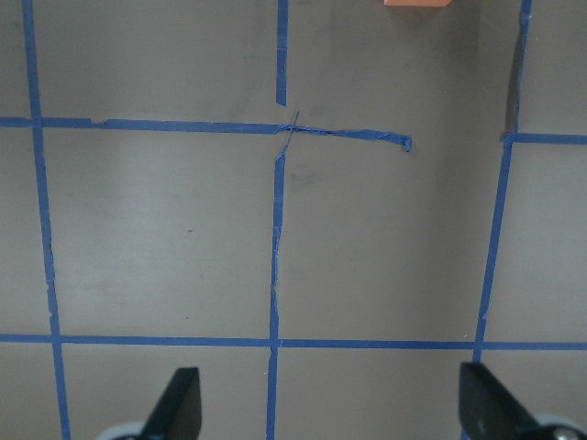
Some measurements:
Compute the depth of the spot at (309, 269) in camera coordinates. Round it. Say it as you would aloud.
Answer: forty-seven centimetres
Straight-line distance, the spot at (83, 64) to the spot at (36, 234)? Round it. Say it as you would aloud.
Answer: nineteen centimetres
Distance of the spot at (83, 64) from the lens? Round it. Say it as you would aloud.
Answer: forty-one centimetres
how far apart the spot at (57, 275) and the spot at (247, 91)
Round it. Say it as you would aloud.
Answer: twenty-nine centimetres
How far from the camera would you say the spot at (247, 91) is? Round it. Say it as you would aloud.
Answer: forty-three centimetres
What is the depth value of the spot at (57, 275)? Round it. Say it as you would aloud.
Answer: forty-six centimetres
